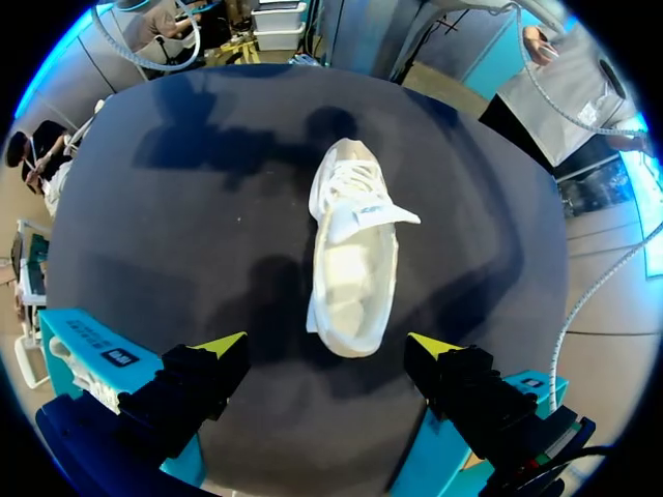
Given the surface at (487, 165) and the surface at (230, 118), return the one farther from the camera.
Answer: the surface at (487, 165)
What depth would a depth sensor at the camera report for the surface at (420, 165)? Roughly is fine.
Answer: 353 mm
Tell me the distance from the viewpoint to the surface at (231, 86). Roughly is fine.
Answer: 334 mm
How long would a straight line from the surface at (332, 422) to the surface at (230, 118) be? Roughly is fine.
Answer: 561 mm
Out of the surface at (444, 323) and the surface at (332, 422), which one is the farther away?
Answer: the surface at (444, 323)
Measure how far the surface at (420, 165) and the surface at (189, 317) are from each other. Roughly is fine.
Answer: 465 mm
how far away is the surface at (189, 317) from the camera in this shot
Roughly is fine.
Answer: 275 mm
I need the actual distance from the surface at (444, 323) to the surface at (487, 165), not the on-screen one. Roughly is fine.
Answer: 375 mm
